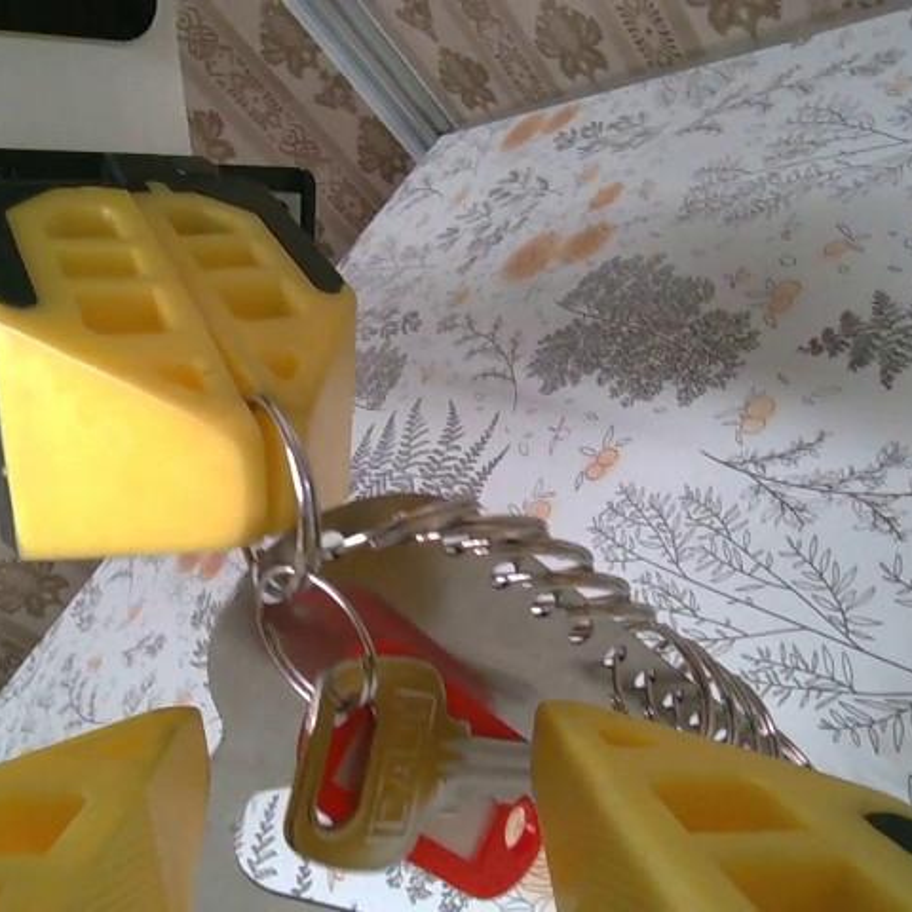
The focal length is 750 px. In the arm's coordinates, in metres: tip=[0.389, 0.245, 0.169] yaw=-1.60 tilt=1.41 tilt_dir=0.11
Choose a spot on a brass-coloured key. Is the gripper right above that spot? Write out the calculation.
Brass-coloured key: at (384, 791)
Where the gripper would land: (370, 738)
Gap right in the image ~ 0.000 m
Gap up in the image ~ -0.006 m
Image right, in the arm's axes = (cos(yaw), sin(yaw)) = (cos(-1.60), sin(-1.60)) = (-0.029, -1.000)
Image up, in the arm's axes = (-sin(yaw), cos(yaw)) = (1.000, -0.029)
Move = gap right * image right + gap up * image up = 0.000 * (-0.029, -1.000) + (-0.006) * (1.000, -0.029) = (-0.006, 0.000) m
Target = tip + move = (0.389, 0.245) + (-0.006, 0.000) = (0.383, 0.245) m
Length of the move = sqrt((-0.006)**2 + 0.000**2) = 0.006 m
Lined up (within 0.02 m)? 0.006 < 0.02, so yes
